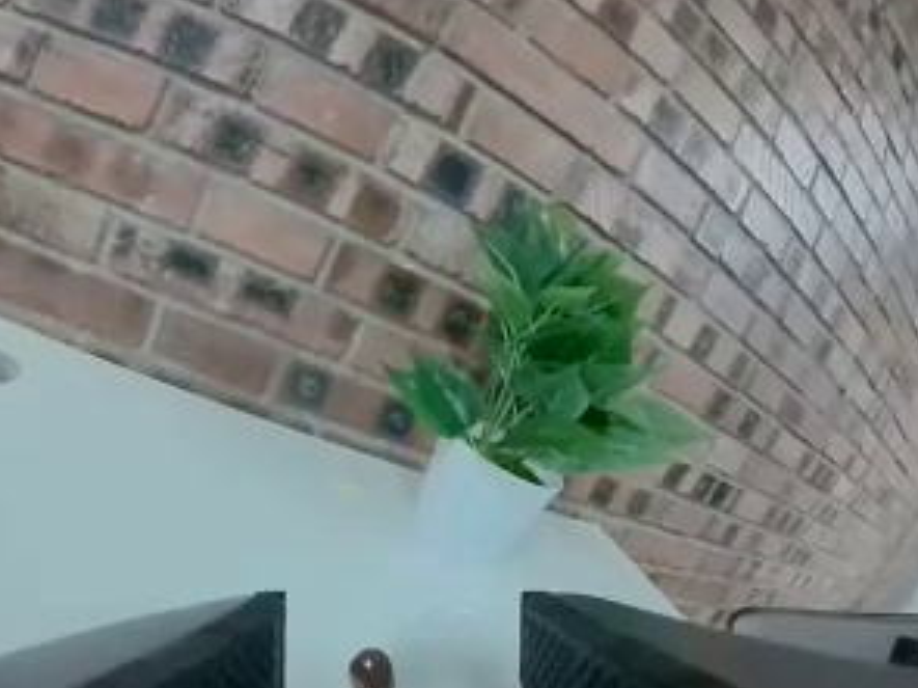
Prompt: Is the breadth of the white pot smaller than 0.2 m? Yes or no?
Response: Yes.

